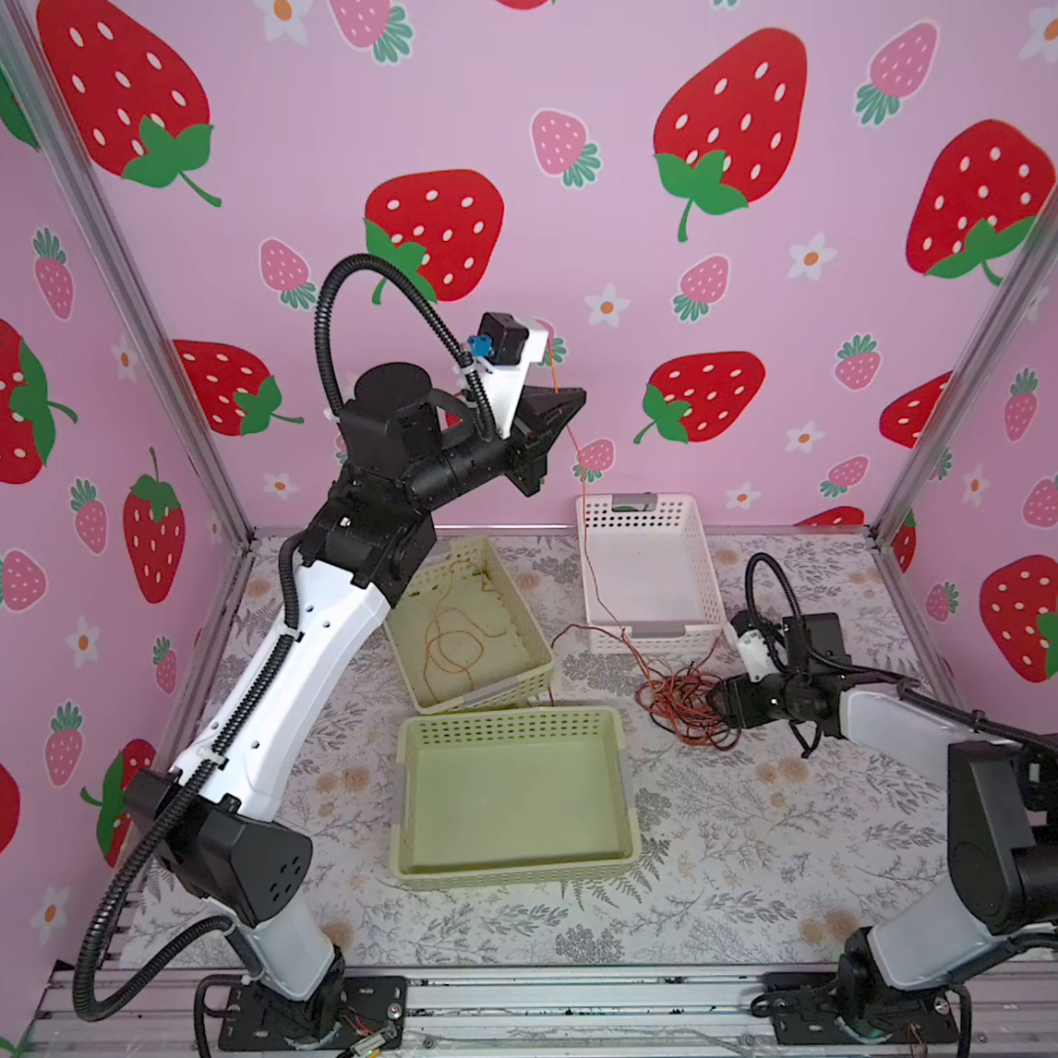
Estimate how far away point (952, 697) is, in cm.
106.9
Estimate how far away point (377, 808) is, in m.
0.912
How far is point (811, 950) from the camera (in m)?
0.799
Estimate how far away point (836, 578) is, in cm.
117.1
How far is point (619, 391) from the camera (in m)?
1.062
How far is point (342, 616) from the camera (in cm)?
48.3
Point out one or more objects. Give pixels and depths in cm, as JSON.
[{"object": "large green basket", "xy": [485, 796], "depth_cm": 91.7}]
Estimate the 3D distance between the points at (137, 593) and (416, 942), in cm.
60.9
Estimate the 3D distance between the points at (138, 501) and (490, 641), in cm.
54.8
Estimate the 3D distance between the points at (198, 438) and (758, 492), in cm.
95.4
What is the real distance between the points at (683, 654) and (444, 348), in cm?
69.0
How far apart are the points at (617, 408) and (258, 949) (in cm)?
87.3
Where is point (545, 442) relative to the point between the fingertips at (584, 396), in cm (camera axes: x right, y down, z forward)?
-3.8, 5.8, -6.6
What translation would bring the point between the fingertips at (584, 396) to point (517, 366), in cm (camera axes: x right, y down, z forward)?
-6.1, 0.4, -9.4
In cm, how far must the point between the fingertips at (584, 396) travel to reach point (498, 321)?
14.1
